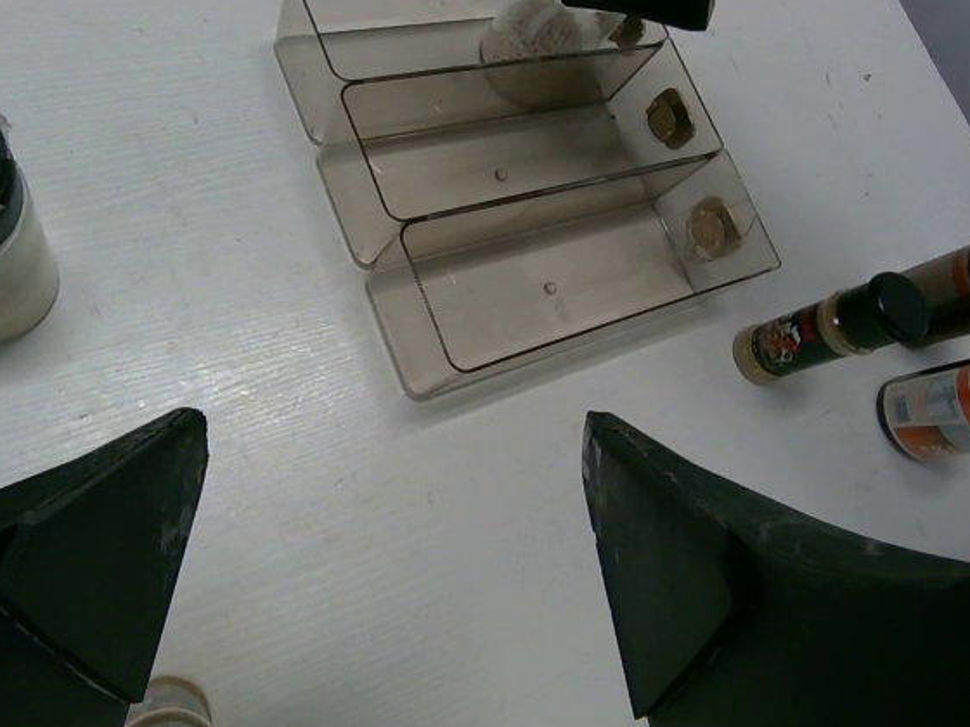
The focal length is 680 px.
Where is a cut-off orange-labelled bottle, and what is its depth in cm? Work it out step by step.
Location: (936, 412)
Edge pixels: (926, 370), (944, 455)
Span in the image = √((944 − 926)² + (455 − 370)²) = 87 px
Physical span ≈ 5.9 cm
Depth = focal length × physical span / span in the image = 680 × 5.9 / 87 = 46.1 cm
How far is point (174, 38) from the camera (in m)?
0.380
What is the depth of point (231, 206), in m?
0.363
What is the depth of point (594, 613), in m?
0.368
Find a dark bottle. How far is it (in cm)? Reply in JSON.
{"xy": [827, 328], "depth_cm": 39.2}
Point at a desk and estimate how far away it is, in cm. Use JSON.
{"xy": [307, 447], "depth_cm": 34.0}
